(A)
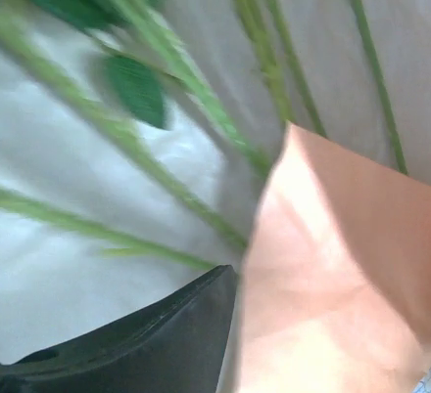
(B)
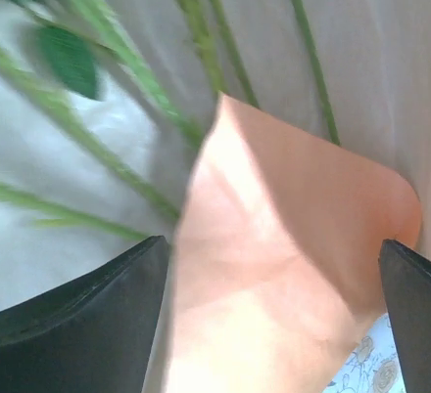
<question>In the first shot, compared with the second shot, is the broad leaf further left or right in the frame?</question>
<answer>right</answer>
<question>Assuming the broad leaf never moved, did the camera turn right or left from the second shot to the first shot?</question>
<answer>left</answer>
